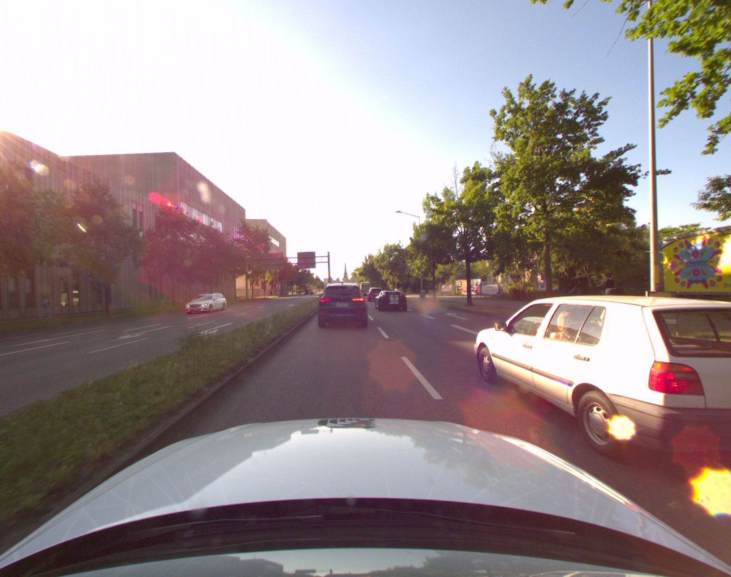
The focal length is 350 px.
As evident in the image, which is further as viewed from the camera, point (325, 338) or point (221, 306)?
point (221, 306)

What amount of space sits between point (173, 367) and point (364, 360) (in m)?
3.71

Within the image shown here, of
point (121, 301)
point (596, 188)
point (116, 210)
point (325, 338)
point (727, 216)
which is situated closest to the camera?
point (325, 338)

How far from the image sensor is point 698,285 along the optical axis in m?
17.1

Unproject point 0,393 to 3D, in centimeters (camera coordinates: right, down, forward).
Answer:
(-565, 161, 502)

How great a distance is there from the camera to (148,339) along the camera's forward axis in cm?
1127

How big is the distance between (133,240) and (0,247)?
8874 mm

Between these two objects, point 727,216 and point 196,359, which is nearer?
point 196,359

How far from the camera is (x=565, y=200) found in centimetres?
1402

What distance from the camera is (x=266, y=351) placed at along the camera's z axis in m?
7.63

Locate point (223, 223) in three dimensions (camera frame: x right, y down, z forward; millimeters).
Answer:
(-28828, -12780, 68344)

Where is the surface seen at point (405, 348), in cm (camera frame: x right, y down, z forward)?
(97, 148, 889)

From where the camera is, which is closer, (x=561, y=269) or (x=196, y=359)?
(x=196, y=359)

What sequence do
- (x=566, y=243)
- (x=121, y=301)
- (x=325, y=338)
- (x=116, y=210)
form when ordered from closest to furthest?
(x=325, y=338), (x=566, y=243), (x=116, y=210), (x=121, y=301)

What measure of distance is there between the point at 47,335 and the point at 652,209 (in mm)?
23449

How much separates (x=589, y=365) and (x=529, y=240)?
54.1 ft

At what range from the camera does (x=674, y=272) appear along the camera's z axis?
720 inches

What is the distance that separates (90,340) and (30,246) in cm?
1064

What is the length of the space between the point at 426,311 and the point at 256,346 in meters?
16.4

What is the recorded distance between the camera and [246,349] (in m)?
7.12

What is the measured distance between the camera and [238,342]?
7947 mm

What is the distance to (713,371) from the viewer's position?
251 cm

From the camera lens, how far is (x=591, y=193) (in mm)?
13509
